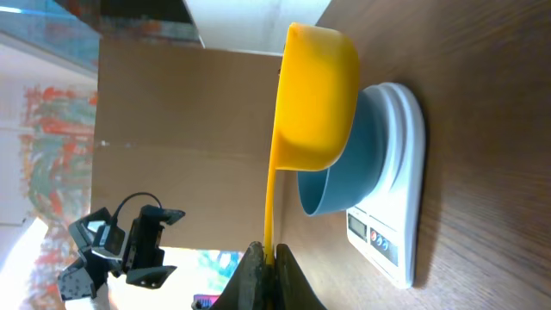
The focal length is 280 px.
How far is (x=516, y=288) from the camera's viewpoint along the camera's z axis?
18.4 cm

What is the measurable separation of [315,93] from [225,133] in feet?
3.397

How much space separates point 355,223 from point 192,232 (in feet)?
2.902

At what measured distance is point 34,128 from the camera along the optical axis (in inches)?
85.89

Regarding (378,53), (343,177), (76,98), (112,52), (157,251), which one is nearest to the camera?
(343,177)

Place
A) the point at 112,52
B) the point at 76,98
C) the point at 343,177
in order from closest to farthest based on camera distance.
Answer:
the point at 343,177, the point at 112,52, the point at 76,98

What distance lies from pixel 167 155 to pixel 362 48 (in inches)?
33.84

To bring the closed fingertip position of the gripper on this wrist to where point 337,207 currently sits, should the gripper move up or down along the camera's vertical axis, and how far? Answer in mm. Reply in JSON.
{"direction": "down", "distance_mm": 22}

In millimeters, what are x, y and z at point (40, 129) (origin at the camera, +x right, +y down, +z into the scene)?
(-1838, -196, 2190)

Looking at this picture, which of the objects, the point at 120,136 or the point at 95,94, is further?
the point at 95,94

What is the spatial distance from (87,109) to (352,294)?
2.493 m

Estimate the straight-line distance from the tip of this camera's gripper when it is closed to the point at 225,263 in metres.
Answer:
2.736

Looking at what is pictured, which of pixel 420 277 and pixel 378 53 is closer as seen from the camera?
pixel 420 277

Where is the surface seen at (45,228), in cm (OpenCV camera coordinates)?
(-178.8, 58.3, 217.0)

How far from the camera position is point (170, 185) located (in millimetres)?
1102

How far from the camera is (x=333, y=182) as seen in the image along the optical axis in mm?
268

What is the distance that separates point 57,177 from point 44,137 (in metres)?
0.335

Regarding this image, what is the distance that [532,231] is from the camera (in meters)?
0.177

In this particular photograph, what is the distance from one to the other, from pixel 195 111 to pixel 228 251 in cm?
58.4

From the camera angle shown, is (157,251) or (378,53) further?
(157,251)

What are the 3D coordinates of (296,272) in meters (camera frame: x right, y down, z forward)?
(0.006, 0.030, 0.071)

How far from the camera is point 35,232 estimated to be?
2.123 meters

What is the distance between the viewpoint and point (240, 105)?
1121 millimetres

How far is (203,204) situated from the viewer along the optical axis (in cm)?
112.6

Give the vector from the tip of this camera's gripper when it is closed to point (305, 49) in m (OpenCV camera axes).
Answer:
(0.012, -0.074, 0.010)

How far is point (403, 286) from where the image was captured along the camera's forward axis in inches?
11.28

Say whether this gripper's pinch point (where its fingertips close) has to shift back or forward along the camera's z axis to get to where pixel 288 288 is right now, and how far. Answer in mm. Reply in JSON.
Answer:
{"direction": "back", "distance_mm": 32}
